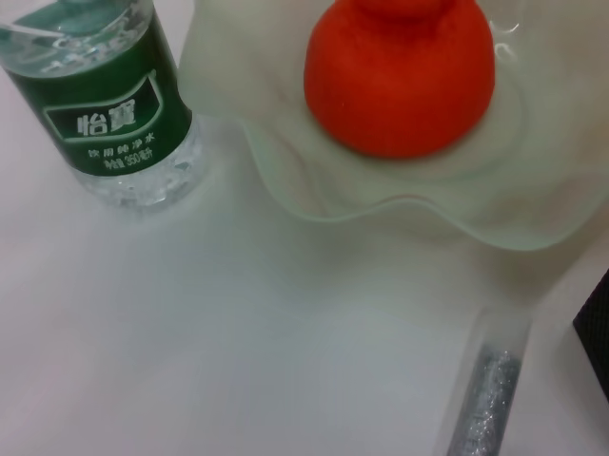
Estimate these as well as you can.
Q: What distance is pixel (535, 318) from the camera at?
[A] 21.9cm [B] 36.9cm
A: [A]
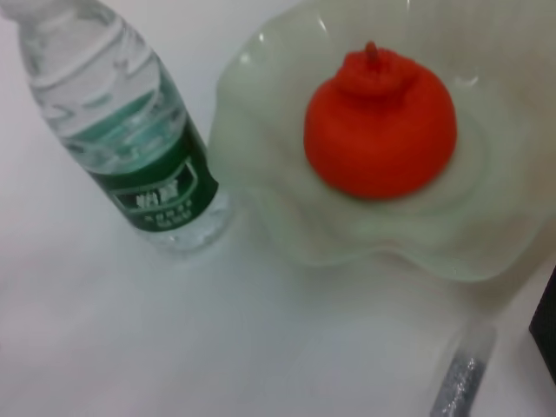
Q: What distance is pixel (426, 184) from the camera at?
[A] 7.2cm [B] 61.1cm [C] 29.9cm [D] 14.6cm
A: [C]
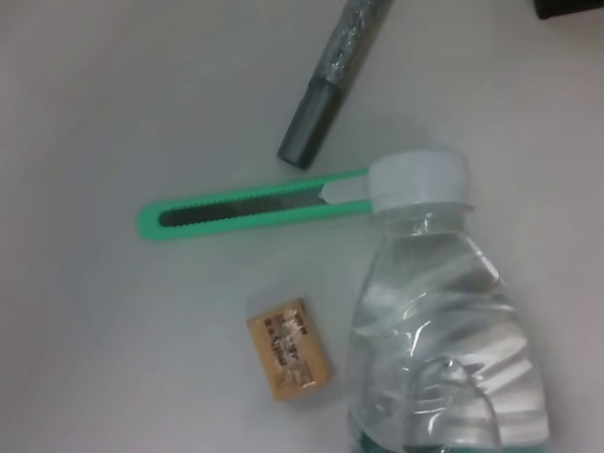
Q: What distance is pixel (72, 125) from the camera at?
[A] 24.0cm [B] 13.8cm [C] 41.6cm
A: [A]
